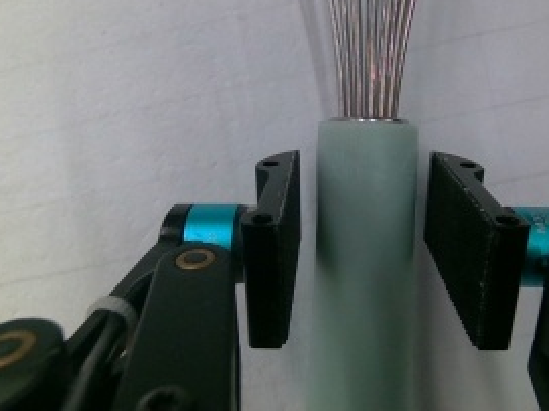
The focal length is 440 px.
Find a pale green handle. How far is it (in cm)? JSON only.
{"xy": [361, 355], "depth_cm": 8.1}
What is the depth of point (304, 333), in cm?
11.4
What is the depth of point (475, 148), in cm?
11.4
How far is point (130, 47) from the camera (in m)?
0.120
